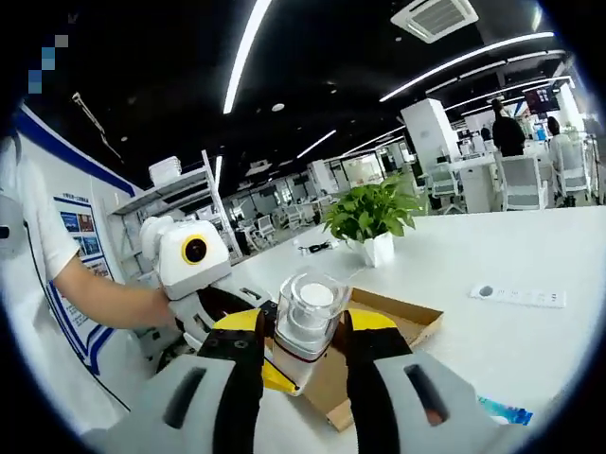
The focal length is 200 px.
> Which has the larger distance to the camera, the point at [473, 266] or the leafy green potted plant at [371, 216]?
That's the leafy green potted plant at [371, 216].
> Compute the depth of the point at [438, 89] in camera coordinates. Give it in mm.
Roughly 3533 millimetres.
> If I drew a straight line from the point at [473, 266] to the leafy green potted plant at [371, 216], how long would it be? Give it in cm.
It's about 40 centimetres.
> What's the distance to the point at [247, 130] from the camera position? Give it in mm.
Close to 3600 millimetres.
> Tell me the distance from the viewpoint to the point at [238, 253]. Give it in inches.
The depth is 88 inches.
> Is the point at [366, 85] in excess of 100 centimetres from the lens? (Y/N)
Y.
